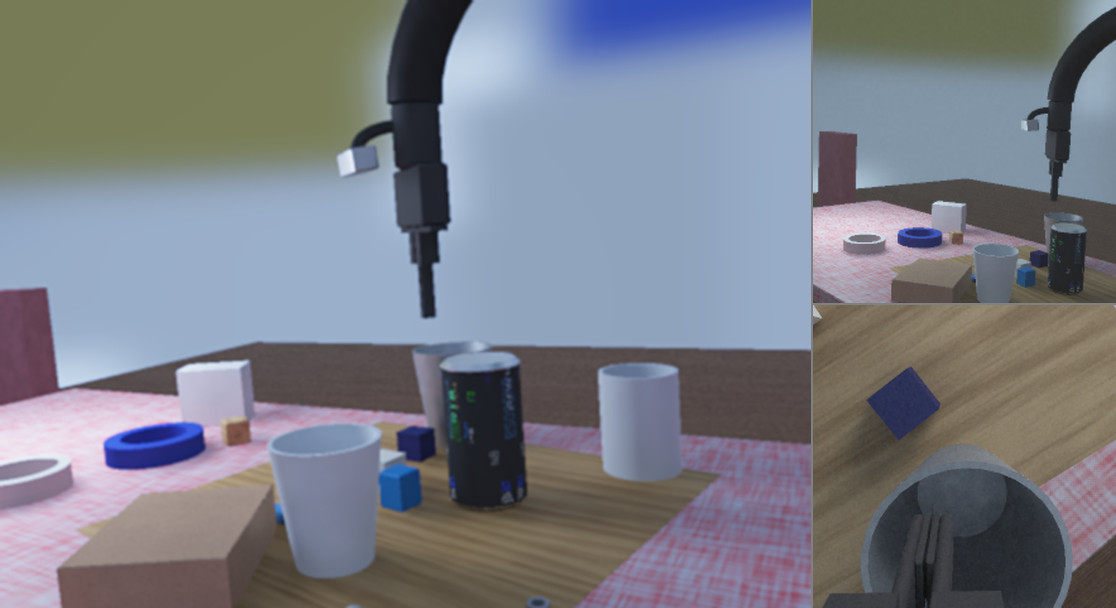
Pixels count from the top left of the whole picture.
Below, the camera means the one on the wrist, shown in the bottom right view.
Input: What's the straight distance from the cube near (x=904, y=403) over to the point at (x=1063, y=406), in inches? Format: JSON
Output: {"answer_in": 3.9}
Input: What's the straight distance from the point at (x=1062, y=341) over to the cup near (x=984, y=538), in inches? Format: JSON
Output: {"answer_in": 5.1}
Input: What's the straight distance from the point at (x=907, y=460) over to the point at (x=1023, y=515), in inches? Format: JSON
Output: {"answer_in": 3.2}
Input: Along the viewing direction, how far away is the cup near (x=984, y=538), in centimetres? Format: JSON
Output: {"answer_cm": 30.0}
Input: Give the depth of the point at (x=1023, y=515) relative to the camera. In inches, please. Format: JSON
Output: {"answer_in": 10.5}
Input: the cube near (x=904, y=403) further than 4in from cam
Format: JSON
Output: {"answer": true}
